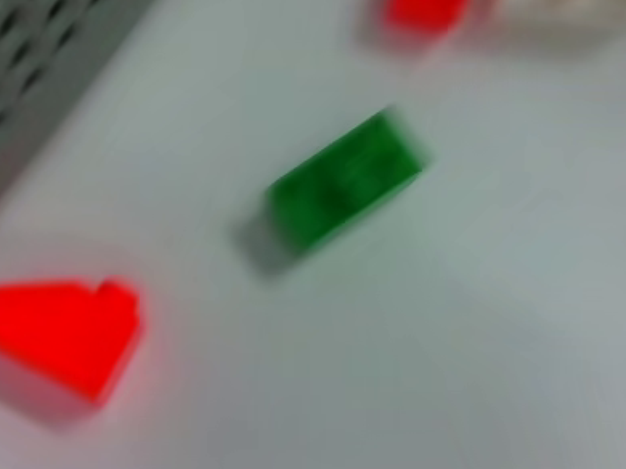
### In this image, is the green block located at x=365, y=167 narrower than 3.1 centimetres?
Yes.

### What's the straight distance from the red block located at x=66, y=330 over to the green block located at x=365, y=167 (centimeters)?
It's about 7.2 centimetres.

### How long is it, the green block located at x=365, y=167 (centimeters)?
Approximately 3.3 centimetres.

